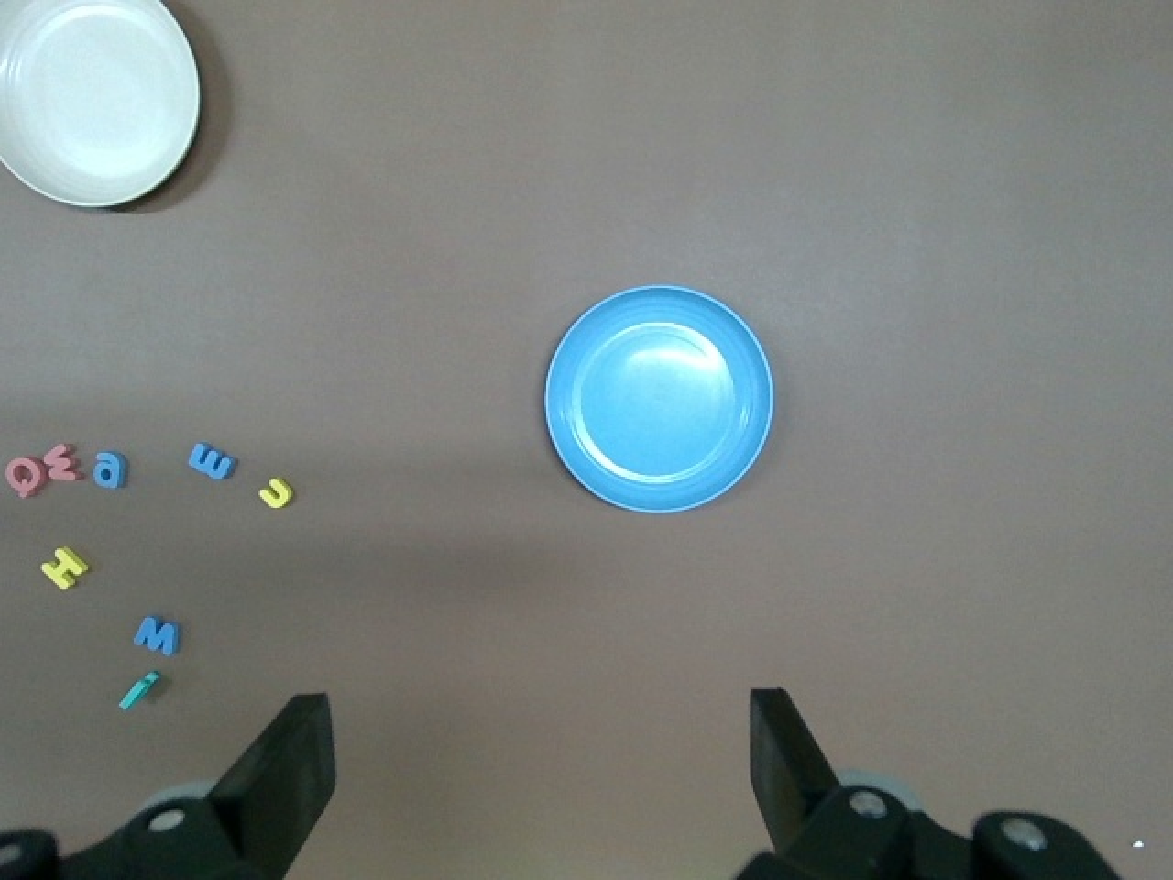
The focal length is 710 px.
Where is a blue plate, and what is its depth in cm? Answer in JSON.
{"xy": [657, 384], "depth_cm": 63.1}
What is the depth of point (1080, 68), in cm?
58.9
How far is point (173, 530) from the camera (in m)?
0.669
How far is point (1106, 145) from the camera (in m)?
0.595
